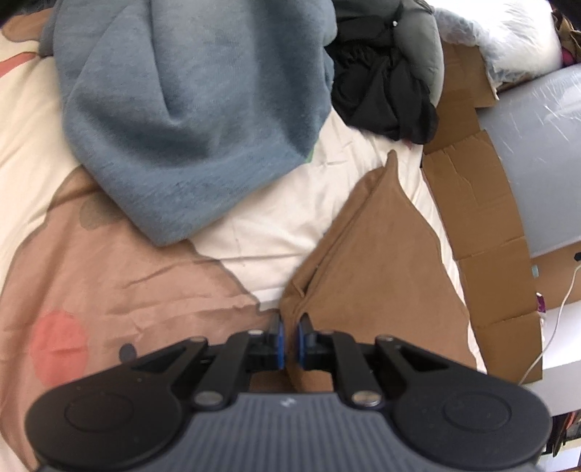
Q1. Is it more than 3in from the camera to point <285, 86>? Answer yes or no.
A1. yes

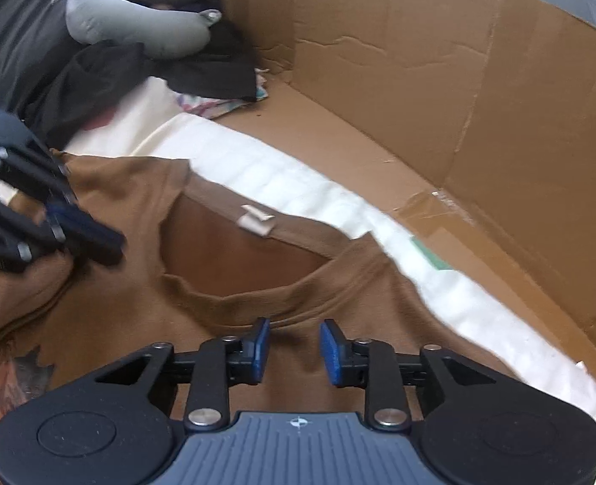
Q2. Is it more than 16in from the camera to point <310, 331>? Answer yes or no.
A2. no

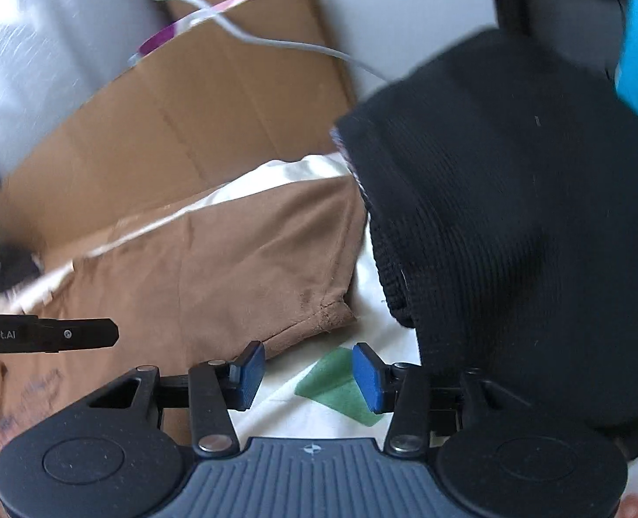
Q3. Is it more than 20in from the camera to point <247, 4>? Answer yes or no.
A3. no

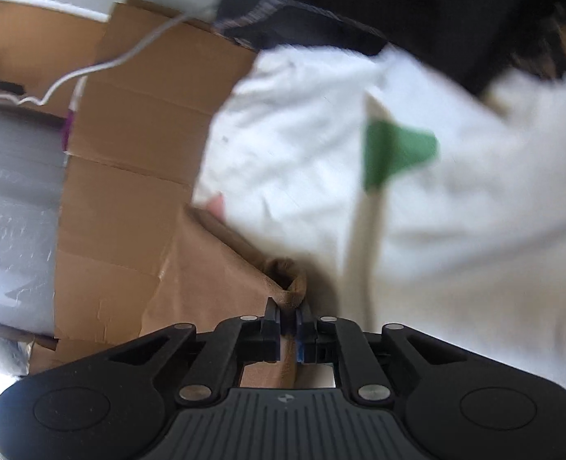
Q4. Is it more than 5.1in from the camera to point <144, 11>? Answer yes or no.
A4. yes

